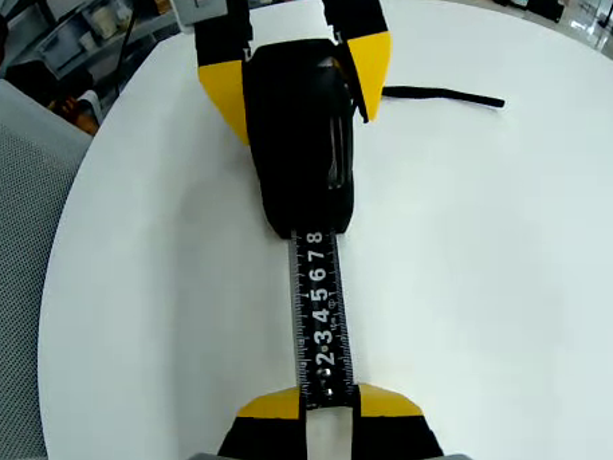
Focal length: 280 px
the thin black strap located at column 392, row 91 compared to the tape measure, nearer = tape measure
